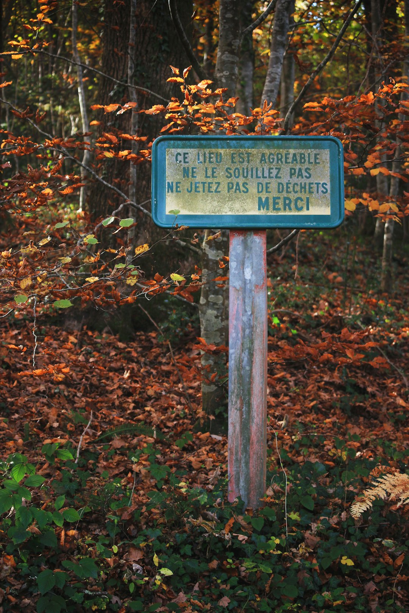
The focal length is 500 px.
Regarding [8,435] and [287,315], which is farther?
[287,315]

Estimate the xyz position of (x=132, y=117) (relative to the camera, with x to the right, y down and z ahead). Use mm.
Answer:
(-784, -2067, 5508)

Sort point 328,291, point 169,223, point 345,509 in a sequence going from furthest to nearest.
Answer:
point 328,291
point 345,509
point 169,223

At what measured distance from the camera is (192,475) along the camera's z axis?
155 inches

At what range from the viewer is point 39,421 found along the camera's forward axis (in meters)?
4.56

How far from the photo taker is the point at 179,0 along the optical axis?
6.64 m

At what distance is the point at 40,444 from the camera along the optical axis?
4160 millimetres

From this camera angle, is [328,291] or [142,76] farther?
[328,291]

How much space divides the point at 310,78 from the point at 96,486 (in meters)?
3.91

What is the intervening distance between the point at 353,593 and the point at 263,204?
7.72 ft

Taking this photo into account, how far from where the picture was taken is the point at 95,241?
2865 mm

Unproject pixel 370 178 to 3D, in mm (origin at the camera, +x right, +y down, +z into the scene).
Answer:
(5148, -3983, 15664)

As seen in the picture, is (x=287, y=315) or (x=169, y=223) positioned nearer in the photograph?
(x=169, y=223)

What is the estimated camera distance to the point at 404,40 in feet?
30.4

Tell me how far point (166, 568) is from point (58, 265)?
6.51 ft

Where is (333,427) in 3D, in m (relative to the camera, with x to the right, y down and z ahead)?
(1.35, 1.27, 5.30)

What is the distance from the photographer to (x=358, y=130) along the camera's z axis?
3982 mm

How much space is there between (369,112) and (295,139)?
1197 millimetres

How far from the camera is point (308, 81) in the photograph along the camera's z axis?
4535 millimetres

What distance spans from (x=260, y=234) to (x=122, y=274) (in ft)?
3.16

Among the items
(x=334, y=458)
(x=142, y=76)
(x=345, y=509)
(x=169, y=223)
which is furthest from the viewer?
(x=142, y=76)

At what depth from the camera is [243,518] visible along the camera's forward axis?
3242 millimetres

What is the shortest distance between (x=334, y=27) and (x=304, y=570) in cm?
1158
